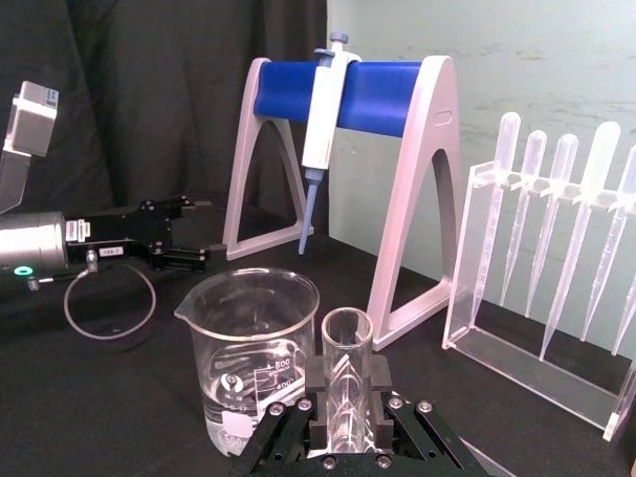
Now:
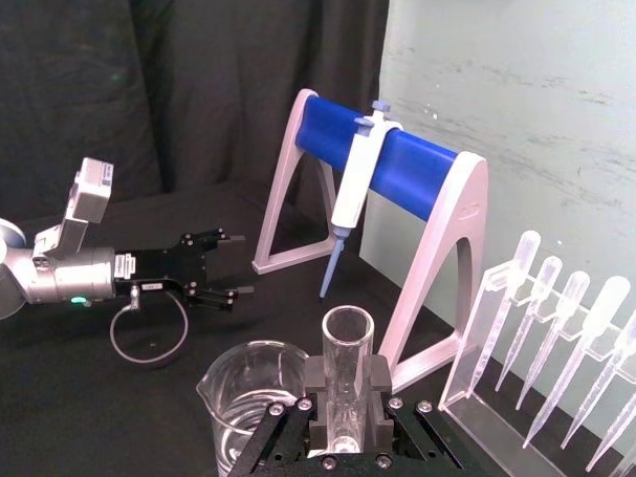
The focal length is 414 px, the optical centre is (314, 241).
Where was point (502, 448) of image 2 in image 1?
[518, 370]
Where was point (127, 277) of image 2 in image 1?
[81, 240]
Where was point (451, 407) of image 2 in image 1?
[456, 343]
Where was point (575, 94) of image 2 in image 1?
[512, 56]
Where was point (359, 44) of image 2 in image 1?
[303, 45]
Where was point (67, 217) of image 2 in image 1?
[5, 151]
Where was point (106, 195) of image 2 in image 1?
[51, 117]
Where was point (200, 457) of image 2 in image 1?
[184, 427]
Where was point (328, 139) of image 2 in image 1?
[287, 97]
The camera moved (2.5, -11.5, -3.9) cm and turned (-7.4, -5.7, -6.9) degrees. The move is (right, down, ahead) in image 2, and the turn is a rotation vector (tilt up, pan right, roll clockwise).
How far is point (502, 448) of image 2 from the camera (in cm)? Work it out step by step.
Same point in image 1: (518, 370)
Lens distortion: small
With the camera's turn undone = (518, 370) rotated by (7.4, 5.7, 6.9) degrees = (549, 345)
Parallax in y = 345 - 448 = -103 px
Pixels from centre = 345 - 241 = 104 px
Depth = (focal length * move down - pixels from centre * move ahead) / parallax = (414 * (-11.5) - 104 * (-3.9)) / (-103) = (-4761 - (-405.6)) / (-103) = -4355.4 / (-103) = 42.3 cm
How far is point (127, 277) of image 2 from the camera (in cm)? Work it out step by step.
Same point in image 1: (81, 240)
Lens distortion: small
With the camera's turn undone = (81, 240) rotated by (7.4, 5.7, 6.9) degrees = (135, 163)
Parallax in y = 163 - 277 = -114 px
Pixels from centre = 163 - 241 = -78 px
Depth = (focal length * move down - pixels from centre * move ahead) / parallax = (414 * (-11.5) - (-78) * (-3.9)) / (-114) = (-4761 - 304.2) / (-114) = -5065.2 / (-114) = 44.4 cm
